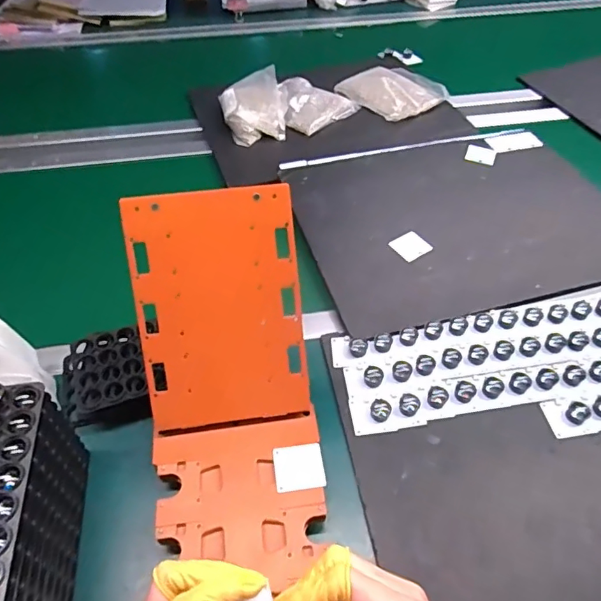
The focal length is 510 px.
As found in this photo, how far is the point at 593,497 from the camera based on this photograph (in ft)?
1.679

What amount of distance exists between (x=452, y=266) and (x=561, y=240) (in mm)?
169

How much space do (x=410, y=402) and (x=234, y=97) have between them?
0.654 m

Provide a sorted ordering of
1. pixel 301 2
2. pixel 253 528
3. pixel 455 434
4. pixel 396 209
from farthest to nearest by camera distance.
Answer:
1. pixel 301 2
2. pixel 396 209
3. pixel 455 434
4. pixel 253 528

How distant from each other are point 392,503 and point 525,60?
1.497 metres

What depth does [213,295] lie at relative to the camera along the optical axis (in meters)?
0.495

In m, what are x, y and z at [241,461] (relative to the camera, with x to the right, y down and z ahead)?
(-0.059, 0.161, 0.508)

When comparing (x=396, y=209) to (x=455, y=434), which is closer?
(x=455, y=434)

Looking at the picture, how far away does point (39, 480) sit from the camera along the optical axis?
41.5 centimetres

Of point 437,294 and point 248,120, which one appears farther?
point 248,120

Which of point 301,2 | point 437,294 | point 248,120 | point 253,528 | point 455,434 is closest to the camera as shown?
point 253,528

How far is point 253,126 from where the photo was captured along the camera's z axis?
0.919 m

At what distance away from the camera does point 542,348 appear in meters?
0.626

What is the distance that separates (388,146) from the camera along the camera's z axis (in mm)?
904

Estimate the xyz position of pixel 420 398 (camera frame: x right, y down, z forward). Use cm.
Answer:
(13.7, 11.2, 58.1)

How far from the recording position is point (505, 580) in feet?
1.539

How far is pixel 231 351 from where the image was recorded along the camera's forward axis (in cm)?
50.9

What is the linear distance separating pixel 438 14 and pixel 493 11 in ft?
0.604

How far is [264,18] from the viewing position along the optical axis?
132.2cm

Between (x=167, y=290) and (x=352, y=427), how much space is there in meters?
0.248

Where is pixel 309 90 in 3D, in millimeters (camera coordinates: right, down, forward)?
(18, -417, 1005)

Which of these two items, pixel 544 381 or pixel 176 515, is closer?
pixel 176 515

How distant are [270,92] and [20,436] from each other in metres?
0.752
